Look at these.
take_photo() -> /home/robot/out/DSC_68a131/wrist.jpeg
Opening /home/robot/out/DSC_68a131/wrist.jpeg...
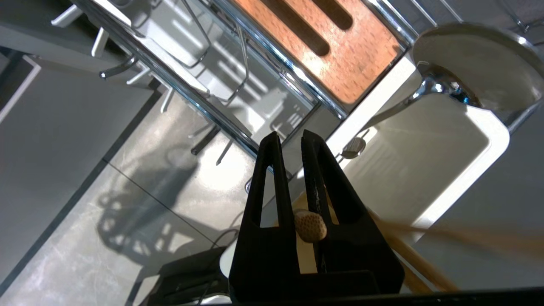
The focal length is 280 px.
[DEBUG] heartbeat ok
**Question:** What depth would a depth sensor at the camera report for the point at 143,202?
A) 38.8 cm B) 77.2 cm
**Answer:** B) 77.2 cm

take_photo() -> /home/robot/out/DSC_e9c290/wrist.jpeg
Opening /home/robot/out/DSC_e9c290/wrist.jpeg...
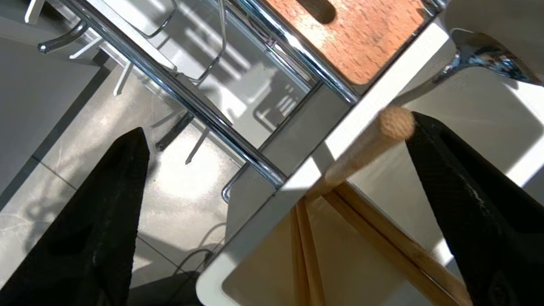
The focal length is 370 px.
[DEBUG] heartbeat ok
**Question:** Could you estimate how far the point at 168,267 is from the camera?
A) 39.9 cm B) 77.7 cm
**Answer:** B) 77.7 cm

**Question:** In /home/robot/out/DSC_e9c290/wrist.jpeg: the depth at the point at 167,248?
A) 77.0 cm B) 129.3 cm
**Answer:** A) 77.0 cm

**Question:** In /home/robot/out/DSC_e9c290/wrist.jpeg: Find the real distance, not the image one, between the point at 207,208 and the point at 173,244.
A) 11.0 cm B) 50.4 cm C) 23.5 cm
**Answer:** A) 11.0 cm

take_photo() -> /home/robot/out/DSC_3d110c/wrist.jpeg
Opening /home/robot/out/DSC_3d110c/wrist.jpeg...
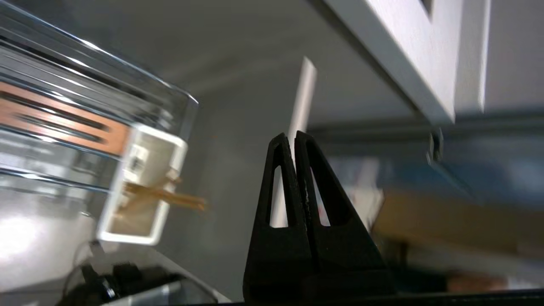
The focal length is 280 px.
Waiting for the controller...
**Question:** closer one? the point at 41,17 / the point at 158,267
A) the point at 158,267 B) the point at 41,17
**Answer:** B) the point at 41,17

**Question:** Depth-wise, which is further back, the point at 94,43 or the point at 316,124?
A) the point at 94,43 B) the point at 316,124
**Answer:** B) the point at 316,124

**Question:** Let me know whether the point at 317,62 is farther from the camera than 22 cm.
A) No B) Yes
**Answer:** B) Yes

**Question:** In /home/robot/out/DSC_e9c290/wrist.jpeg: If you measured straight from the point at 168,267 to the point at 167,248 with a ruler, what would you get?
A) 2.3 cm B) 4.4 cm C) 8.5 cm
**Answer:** B) 4.4 cm

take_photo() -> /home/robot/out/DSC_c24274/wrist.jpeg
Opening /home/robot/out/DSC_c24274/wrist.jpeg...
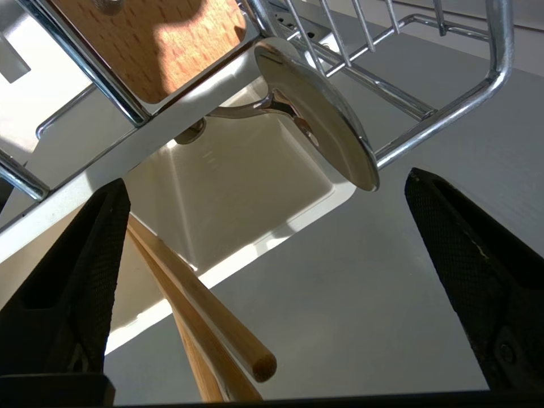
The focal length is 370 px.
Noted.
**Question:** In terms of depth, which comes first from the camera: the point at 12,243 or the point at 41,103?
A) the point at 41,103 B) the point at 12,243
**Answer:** B) the point at 12,243

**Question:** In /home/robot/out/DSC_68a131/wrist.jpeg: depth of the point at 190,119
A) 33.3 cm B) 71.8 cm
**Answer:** B) 71.8 cm

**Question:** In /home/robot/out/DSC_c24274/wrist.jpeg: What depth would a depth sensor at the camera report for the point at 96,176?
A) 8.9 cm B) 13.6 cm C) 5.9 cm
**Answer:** B) 13.6 cm

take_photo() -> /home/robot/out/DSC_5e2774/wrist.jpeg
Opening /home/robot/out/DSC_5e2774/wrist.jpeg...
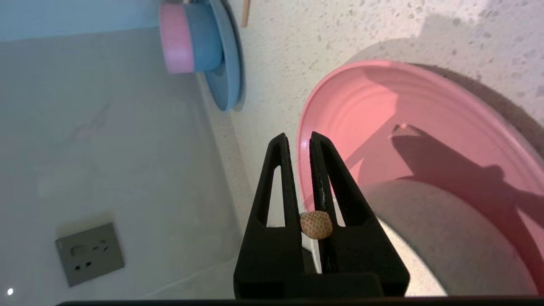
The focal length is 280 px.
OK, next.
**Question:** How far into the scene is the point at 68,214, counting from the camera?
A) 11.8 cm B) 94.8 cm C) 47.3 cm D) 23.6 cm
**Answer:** C) 47.3 cm

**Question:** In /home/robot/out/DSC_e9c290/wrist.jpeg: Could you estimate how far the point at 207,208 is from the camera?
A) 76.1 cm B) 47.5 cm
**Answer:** A) 76.1 cm

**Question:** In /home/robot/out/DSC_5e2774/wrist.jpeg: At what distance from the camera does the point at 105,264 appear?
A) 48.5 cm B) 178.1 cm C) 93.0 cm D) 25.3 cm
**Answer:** A) 48.5 cm

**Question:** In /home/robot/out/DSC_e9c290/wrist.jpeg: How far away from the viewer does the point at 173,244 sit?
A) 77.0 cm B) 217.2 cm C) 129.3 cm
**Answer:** A) 77.0 cm

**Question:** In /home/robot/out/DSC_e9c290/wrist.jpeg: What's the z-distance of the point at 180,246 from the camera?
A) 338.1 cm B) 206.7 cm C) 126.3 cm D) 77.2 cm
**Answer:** D) 77.2 cm

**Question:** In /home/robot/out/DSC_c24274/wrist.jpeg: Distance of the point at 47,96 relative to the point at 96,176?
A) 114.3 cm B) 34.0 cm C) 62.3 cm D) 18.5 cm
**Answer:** C) 62.3 cm

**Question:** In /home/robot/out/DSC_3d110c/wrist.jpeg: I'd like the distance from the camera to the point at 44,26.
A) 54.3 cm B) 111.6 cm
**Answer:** A) 54.3 cm

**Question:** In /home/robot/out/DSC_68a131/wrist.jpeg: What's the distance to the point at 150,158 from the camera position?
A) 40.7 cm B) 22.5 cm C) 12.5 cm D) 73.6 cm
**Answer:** D) 73.6 cm

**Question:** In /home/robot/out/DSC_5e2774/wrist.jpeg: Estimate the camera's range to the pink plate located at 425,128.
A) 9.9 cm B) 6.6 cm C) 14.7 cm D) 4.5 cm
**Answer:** C) 14.7 cm

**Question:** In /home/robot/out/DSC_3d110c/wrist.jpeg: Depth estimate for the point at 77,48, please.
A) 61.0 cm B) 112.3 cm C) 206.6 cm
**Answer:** A) 61.0 cm

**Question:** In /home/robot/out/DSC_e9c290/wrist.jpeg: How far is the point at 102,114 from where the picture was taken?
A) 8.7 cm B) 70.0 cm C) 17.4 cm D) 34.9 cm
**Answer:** B) 70.0 cm

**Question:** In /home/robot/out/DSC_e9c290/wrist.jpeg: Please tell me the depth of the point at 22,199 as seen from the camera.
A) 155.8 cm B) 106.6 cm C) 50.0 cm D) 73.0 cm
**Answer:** D) 73.0 cm

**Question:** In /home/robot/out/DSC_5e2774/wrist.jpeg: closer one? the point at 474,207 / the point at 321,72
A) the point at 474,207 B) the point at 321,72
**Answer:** A) the point at 474,207

